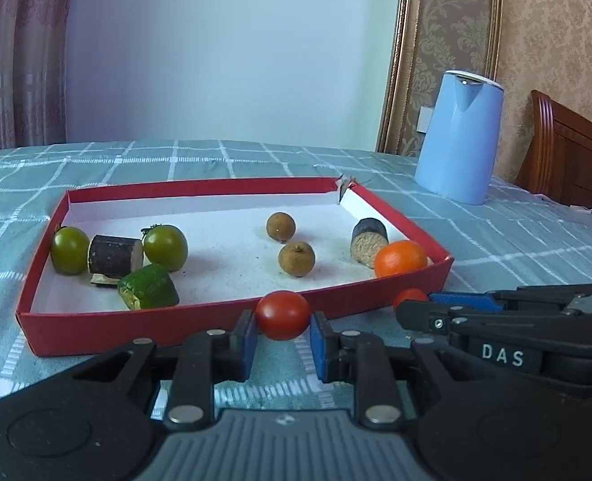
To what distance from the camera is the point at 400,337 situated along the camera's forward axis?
8.56 inches

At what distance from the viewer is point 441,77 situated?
98.0cm

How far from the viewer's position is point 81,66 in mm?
971

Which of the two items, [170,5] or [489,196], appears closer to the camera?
[489,196]

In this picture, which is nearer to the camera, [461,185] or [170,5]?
[461,185]

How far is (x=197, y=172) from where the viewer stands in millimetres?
464

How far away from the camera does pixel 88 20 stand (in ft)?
2.904

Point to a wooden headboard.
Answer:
(588, 163)

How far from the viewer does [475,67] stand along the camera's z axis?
0.956m

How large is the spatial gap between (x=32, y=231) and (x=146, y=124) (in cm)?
100.5

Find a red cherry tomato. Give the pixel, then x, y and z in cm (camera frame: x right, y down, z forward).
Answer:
[283,314], at (-0.5, 3.2, 14.4)

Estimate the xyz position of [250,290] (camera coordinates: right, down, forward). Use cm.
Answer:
(-3.3, 3.6, 24.1)

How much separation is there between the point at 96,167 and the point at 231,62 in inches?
31.06

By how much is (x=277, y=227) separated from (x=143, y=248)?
12.2 centimetres

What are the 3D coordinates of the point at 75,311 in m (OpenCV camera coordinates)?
(-0.145, 0.048, 0.183)

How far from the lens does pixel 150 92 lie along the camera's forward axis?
41.66 inches

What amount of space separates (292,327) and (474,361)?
83mm

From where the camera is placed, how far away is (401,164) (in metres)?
0.735
